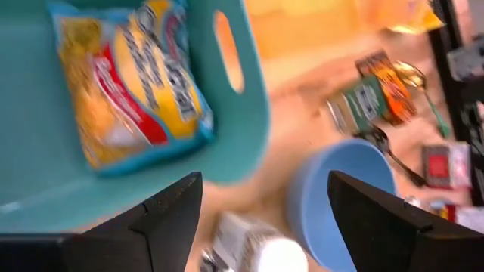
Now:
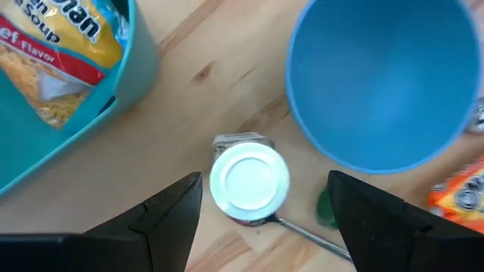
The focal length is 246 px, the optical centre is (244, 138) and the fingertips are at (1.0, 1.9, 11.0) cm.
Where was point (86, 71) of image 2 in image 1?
[158, 135]
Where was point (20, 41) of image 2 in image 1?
[119, 94]
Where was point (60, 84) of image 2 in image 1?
[128, 137]
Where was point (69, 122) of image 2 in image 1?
[107, 166]
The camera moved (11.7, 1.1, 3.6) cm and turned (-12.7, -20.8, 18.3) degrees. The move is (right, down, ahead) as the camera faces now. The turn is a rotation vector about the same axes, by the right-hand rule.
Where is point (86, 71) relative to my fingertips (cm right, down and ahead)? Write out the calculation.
In image 1: (158, 135)
Lens distortion: small
With the camera's turn undone = (158, 135) rotated by (12.7, 20.8, -18.3) degrees = (243, 94)
Parallax in x = 243 − 86 = 157 px
Pixels from centre = 243 − 244 = -1 px
Depth = (focal length × move right − pixels from centre × move ahead) ÷ parallax = (246 × 11.7 − (-1) × 3.6) ÷ 157 = (2878.2 − (-3.6)) ÷ 157 = 2881.8 ÷ 157 = 18.4 cm
Right of the camera ≈ -12.0 cm
Down from the camera ≈ -5.1 cm
From the fingertips = (right, down, depth) − fingertips = (-12.0, -5.1, 18.4) − (1.0, 1.9, 11.0) = (-13.0, -7.0, 7.4) cm
Between the fingers? no
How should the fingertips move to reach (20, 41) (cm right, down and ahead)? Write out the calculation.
In image 1: (119, 94)
Lens distortion: small
With the camera's turn undone = (119, 94) rotated by (12.7, 20.8, -18.3) degrees = (198, 70)
Parallax in x = 198 − 20 = 178 px
Pixels from centre = 198 − 244 = -46 px
Depth = (focal length × move right − pixels from centre × move ahead) ÷ parallax = (246 × 11.7 − (-46) × 3.6) ÷ 178 = (2878.2 − (-165.6)) ÷ 178 = 3043.8 ÷ 178 = 17.1 cm
Right of the camera ≈ -15.8 cm
Down from the camera ≈ -6.9 cm
From the fingertips = (right, down, depth) − fingertips = (-15.8, -6.9, 17.1) − (1.0, 1.9, 11.0) = (-16.8, -8.8, 6.1) cm
Between the fingers? no
